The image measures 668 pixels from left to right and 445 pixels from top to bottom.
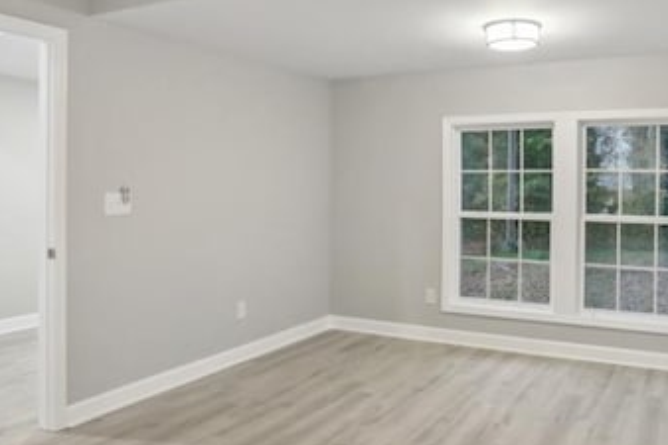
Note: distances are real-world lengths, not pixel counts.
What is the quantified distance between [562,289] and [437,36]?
222 centimetres

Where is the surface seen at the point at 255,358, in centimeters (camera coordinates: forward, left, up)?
(490, 57, -105)

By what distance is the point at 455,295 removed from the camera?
5197 millimetres

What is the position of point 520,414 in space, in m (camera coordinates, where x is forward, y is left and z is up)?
(3.52, -1.12, -1.14)

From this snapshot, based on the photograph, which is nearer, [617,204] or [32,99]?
[617,204]

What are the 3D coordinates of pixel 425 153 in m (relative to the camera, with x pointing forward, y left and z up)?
(5.23, -0.82, 0.61)

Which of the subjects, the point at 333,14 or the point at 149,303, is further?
the point at 149,303

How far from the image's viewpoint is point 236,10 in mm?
3489

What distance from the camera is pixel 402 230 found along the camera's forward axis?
5397mm

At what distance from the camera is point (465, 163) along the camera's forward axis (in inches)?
206

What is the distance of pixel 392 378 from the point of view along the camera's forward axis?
4.28 meters

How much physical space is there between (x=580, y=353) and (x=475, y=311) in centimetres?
91

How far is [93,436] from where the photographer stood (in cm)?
356

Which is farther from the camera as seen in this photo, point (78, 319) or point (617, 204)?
point (617, 204)

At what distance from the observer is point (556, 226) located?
466 cm

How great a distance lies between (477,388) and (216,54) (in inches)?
119

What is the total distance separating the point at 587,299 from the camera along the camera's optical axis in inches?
183

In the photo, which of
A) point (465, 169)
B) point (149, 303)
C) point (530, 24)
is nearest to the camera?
point (530, 24)

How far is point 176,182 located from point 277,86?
4.32ft

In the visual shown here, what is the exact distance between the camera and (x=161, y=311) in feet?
14.0

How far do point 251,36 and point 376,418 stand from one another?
2.54 metres

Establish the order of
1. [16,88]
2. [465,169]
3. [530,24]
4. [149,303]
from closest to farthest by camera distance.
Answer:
[530,24], [149,303], [465,169], [16,88]

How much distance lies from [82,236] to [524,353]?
10.8ft
